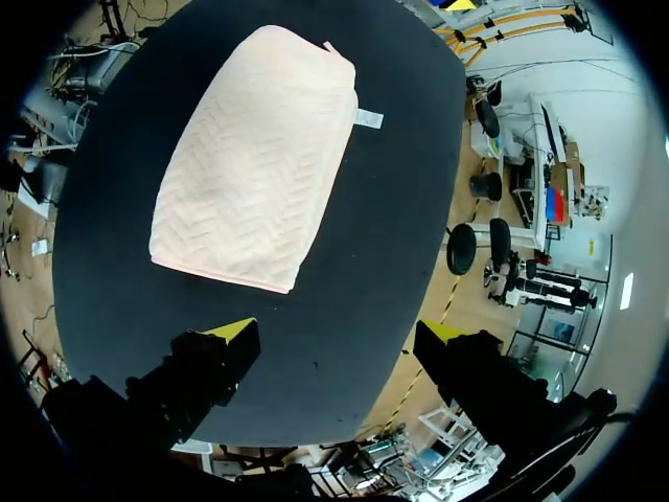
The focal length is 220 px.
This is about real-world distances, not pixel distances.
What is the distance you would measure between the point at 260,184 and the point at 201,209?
7.2 centimetres

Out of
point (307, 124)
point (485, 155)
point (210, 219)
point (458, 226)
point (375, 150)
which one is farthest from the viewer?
point (485, 155)

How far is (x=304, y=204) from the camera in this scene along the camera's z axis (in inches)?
10.18

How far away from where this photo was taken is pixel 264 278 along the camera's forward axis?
0.236 m

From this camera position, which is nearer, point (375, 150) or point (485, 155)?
point (375, 150)

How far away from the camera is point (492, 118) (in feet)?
3.288

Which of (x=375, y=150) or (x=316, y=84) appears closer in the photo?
(x=316, y=84)

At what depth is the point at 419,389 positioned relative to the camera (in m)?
1.713

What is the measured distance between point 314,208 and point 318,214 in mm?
14

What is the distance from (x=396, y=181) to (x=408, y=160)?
52mm

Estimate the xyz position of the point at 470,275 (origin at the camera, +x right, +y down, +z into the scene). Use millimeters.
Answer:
(1219, 250, 1779)

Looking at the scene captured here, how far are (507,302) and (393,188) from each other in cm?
247.7

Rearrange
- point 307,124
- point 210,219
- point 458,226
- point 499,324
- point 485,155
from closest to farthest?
point 210,219
point 307,124
point 458,226
point 485,155
point 499,324

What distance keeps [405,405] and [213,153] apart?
229.9 centimetres

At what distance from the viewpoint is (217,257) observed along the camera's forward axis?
0.208m

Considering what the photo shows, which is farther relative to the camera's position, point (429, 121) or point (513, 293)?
point (513, 293)

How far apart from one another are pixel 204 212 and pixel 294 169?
11.5 cm

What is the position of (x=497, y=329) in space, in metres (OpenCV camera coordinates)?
(2.267, 1.171, 2.421)

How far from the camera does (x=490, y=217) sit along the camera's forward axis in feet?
5.779

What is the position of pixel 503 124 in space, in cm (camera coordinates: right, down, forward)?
(168.3, -127.3, 152.5)

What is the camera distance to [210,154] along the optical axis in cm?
19.3

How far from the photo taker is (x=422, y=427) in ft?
6.442

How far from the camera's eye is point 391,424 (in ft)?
5.342
